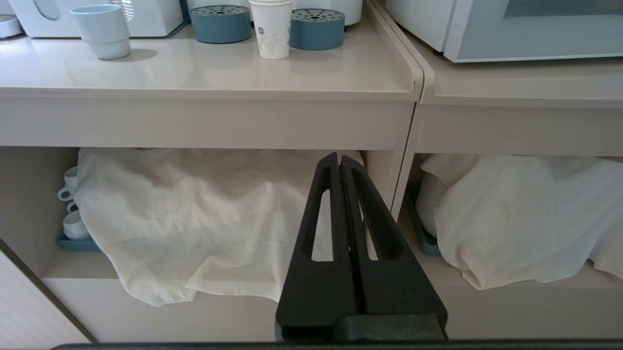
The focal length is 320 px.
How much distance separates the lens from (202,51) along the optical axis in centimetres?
58.9

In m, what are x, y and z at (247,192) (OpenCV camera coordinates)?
(-0.150, 0.034, 0.730)

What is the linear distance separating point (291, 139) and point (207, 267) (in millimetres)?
452

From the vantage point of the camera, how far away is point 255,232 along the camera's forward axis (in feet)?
2.453

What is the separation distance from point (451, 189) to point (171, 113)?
0.589 meters

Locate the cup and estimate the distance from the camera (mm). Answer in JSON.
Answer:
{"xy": [270, 28], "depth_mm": 525}

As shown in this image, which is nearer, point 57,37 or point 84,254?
point 57,37

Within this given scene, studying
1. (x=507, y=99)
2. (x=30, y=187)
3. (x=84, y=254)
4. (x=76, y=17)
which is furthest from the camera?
(x=84, y=254)

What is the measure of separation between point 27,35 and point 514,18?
0.926 m

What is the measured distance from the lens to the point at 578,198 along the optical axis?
703mm

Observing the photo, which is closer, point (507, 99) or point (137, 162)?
point (507, 99)

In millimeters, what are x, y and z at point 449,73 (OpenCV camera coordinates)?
(224, -170, 519)

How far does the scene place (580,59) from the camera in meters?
0.579

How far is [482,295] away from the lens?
0.797 m

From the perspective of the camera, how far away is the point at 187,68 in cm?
52.0

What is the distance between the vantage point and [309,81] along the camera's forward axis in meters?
0.481

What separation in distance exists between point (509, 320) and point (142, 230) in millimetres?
1003

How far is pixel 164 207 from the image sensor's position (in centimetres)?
75.3
